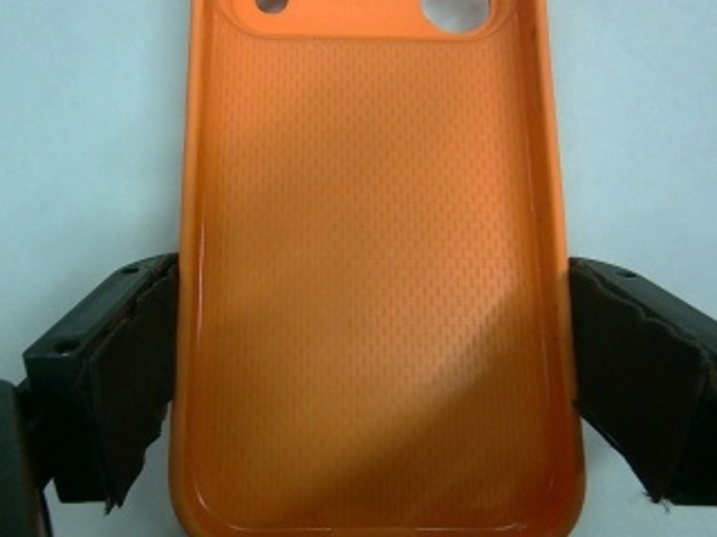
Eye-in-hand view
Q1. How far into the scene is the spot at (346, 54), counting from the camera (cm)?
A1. 9.9 cm

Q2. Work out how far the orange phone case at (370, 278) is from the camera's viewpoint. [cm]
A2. 9.2 cm

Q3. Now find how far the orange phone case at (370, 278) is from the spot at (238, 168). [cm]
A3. 3.3 cm

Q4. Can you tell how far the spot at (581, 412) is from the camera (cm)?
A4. 8.6 cm

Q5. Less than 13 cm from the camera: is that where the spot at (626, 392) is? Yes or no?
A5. Yes

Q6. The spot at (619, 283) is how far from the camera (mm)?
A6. 81 mm

